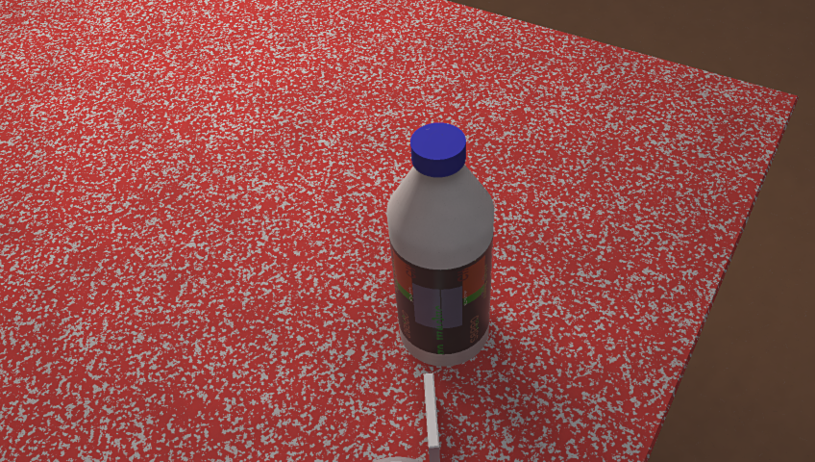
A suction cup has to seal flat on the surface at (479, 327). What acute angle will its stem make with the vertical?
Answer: 90°
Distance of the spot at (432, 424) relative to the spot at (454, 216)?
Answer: 5.1 in
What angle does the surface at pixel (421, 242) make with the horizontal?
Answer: 63°
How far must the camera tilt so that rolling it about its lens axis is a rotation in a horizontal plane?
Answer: 42°
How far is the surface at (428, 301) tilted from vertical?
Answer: 0°
